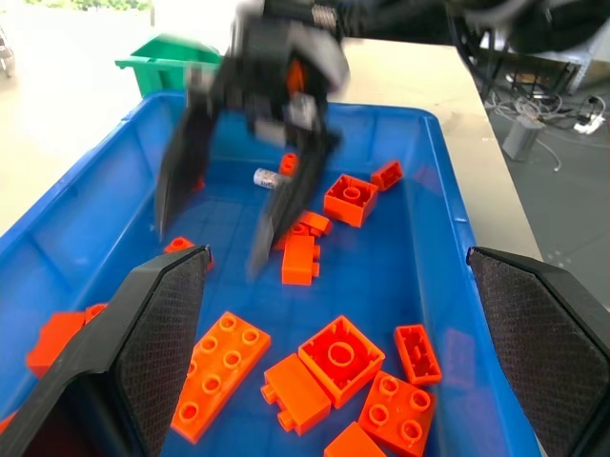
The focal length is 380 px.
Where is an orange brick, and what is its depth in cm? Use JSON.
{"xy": [291, 387], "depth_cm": 17.4}
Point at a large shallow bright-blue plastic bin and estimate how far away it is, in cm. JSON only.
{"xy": [395, 271], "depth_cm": 24.5}
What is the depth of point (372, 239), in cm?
26.6
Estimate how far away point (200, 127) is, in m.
0.220
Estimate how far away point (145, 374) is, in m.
0.064
